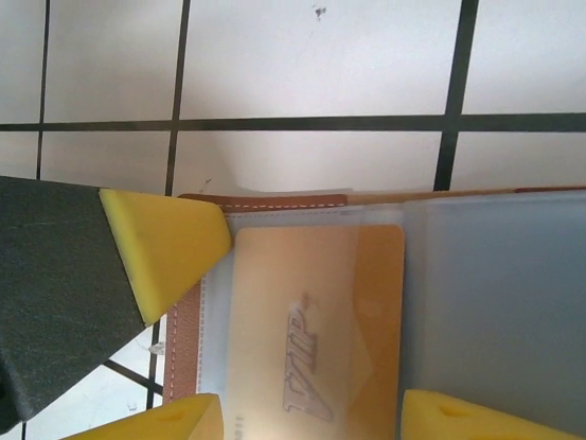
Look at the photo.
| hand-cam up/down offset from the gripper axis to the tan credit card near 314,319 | Up: 0.8 cm |
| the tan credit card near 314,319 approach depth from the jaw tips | 2.5 cm |
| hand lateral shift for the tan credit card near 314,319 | Right: 0.1 cm |
